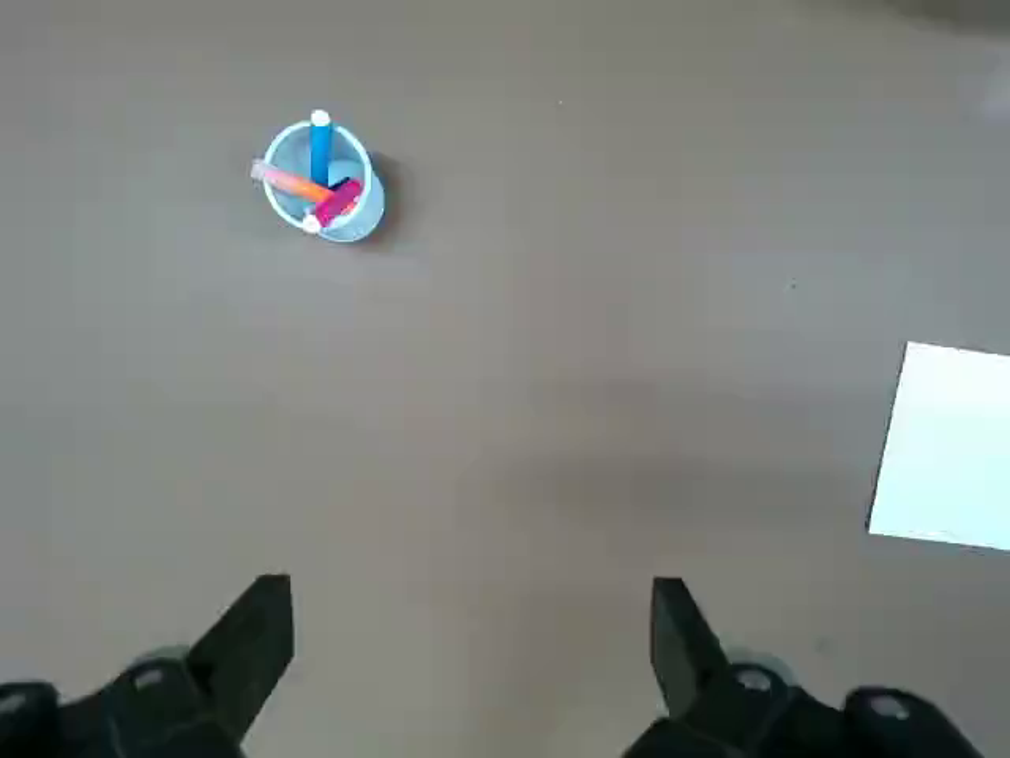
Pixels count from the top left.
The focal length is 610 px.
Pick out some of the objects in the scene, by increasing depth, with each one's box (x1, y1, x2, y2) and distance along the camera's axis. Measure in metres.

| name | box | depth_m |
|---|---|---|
| blue marker | [309, 109, 331, 186] | 0.467 |
| orange marker | [251, 159, 331, 204] | 0.492 |
| light blue cup | [264, 120, 385, 243] | 0.520 |
| pink marker | [301, 178, 363, 234] | 0.527 |
| white paper sheet | [870, 343, 1010, 550] | 0.655 |

